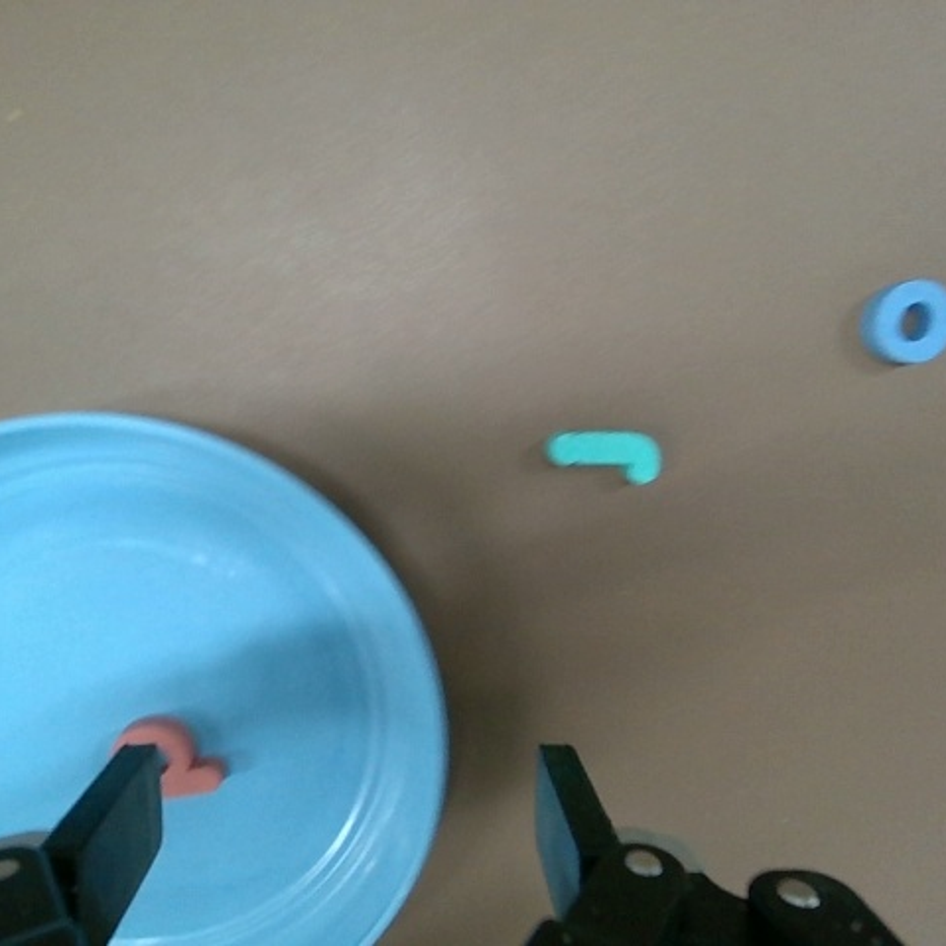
the blue plate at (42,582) in-plane end effector correction: left: 9.5 cm, up: 2.7 cm
the blue plate forward offset from the gripper tips along the approach axis: 6.4 cm
